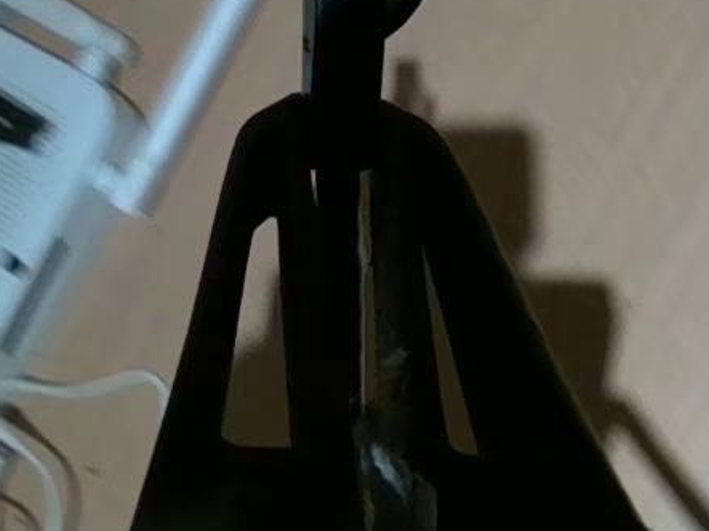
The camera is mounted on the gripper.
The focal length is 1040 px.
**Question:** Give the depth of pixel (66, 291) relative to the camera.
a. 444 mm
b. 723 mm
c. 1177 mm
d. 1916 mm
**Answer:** a

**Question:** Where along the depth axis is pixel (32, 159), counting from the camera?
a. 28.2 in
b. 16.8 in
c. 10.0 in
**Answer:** b

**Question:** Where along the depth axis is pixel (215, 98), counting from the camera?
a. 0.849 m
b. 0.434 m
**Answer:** b

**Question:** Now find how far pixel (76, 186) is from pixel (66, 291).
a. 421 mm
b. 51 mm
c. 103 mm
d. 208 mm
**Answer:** b

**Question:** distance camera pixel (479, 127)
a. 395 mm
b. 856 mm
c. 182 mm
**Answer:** a

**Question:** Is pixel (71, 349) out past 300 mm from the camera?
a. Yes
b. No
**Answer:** a

